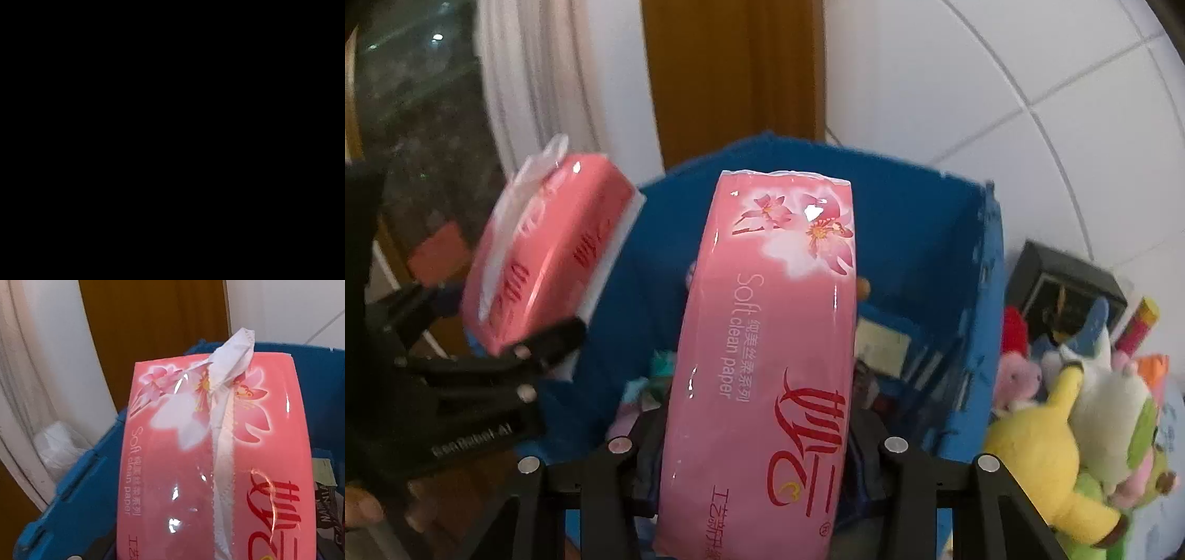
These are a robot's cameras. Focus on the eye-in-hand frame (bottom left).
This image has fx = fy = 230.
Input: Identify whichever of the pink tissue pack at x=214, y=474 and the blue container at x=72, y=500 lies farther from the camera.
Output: the blue container
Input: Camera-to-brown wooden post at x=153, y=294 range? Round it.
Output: 22 inches
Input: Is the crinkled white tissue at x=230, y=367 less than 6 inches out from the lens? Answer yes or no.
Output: yes
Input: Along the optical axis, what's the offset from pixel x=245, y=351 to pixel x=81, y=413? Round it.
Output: 42 inches
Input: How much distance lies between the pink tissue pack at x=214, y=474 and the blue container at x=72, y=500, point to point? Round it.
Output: 7 inches
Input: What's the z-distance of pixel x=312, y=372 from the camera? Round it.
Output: 18 inches
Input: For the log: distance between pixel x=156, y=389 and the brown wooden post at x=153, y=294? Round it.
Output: 22 inches
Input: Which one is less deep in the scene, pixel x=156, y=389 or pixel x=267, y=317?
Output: pixel x=156, y=389
